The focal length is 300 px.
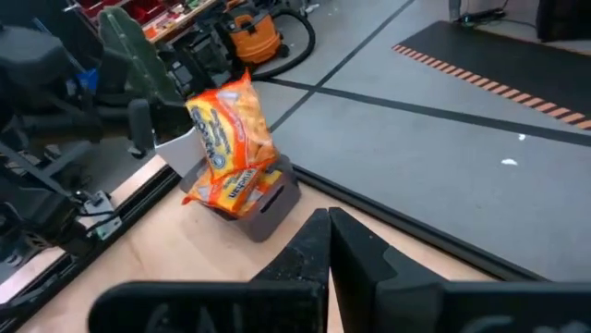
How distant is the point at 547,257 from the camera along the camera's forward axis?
3.467ft

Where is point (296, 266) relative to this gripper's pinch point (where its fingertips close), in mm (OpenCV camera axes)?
(-10, 2, -46)

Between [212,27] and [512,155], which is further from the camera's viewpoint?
[212,27]

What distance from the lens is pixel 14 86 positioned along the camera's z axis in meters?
0.294

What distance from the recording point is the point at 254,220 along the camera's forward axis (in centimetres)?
45.7

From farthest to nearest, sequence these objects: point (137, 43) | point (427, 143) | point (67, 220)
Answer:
1. point (427, 143)
2. point (67, 220)
3. point (137, 43)

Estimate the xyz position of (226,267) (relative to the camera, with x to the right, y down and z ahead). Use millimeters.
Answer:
(-113, 160, 481)

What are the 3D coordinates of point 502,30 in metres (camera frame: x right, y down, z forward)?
(1.423, -0.954, 2.043)

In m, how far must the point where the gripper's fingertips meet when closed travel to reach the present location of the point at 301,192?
0.422

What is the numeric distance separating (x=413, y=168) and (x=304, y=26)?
2331mm

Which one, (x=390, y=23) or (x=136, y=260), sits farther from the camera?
(x=390, y=23)

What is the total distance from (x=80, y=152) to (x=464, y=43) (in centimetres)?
333.9

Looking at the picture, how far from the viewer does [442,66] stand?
2.015 m

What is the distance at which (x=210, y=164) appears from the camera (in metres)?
0.442

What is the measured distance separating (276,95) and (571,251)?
82.94 inches

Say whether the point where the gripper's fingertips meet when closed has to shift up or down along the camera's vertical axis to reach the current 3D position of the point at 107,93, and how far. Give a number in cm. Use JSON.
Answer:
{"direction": "up", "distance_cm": 11.2}

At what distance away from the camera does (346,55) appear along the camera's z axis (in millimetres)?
2583

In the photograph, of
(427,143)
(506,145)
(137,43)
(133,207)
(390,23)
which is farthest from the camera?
(390,23)

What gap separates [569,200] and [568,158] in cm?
22.5

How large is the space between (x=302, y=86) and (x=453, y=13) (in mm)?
1325

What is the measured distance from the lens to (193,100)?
434mm

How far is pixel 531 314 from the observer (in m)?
0.035

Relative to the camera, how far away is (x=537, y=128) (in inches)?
56.07

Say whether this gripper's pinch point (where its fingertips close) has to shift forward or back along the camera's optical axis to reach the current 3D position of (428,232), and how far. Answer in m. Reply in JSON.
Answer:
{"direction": "forward", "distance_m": 0.275}

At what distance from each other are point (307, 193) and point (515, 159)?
129.4 cm

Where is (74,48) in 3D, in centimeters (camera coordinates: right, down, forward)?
(-268.4, -144.6, 357.4)
